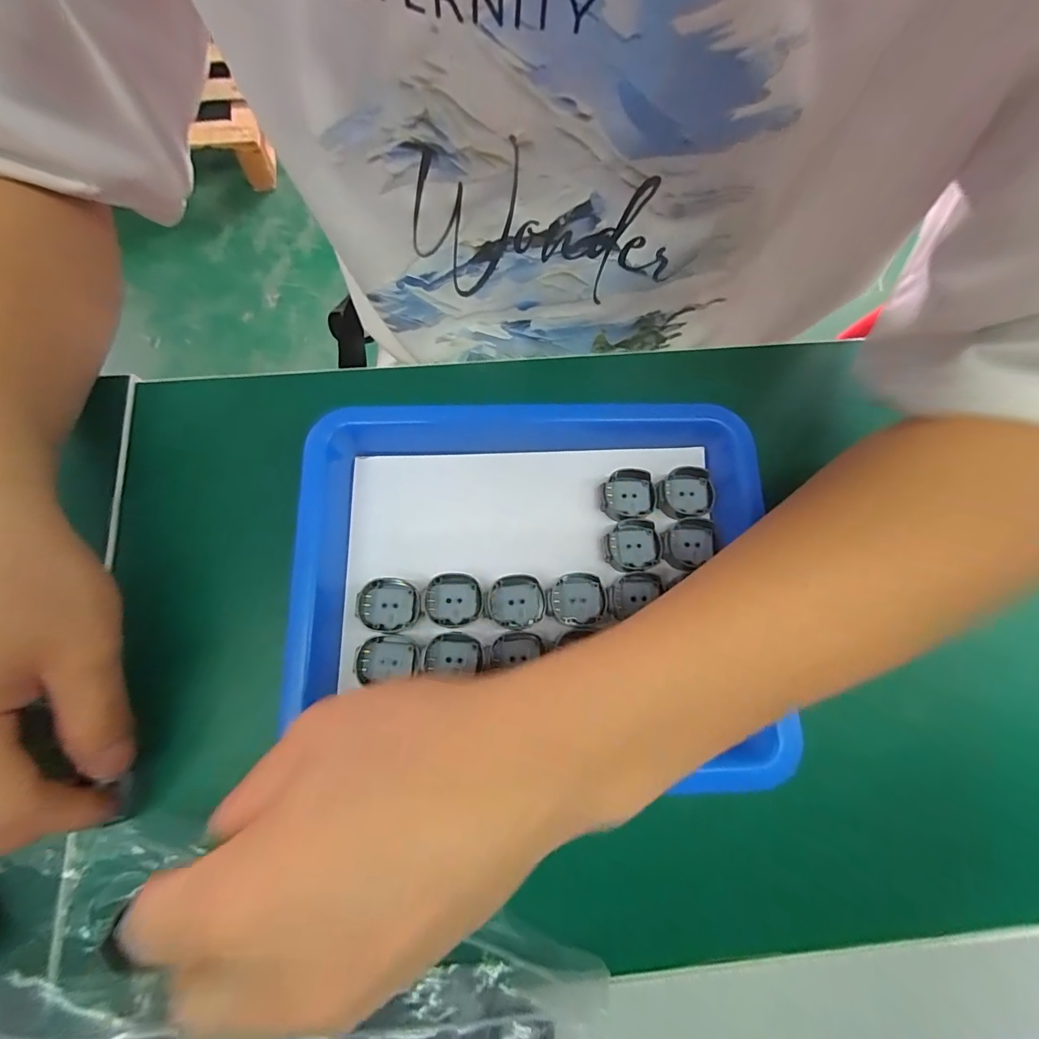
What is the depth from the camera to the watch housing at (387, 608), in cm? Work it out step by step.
Edges: (356, 605), (419, 605)
Physical span across the view ~ 3.0 cm
Apparent span = 419 - 356 = 63 px
Focal length ~ 460 px
Depth = focal length * physical span / apparent span = 460 * 3.0 / 63 = 21.9 cm
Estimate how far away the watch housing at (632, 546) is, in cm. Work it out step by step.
Edges: (604, 546), (660, 546)
Physical span across the view ~ 2.8 cm
Apparent span = 660 - 604 = 56 px
Depth = focal length * physical span / apparent span = 460 * 2.8 / 56 = 23.0 cm
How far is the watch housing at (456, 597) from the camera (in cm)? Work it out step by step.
Edges: (424, 600), (482, 600)
Physical span across the view ~ 2.8 cm
Apparent span = 482 - 424 = 58 px
Depth = focal length * physical span / apparent span = 460 * 2.8 / 58 = 22.2 cm
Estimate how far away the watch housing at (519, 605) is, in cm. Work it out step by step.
Edges: (487, 602), (544, 602)
Physical span across the view ~ 2.7 cm
Apparent span = 544 - 487 = 57 px
Depth = focal length * physical span / apparent span = 460 * 2.7 / 57 = 21.8 cm
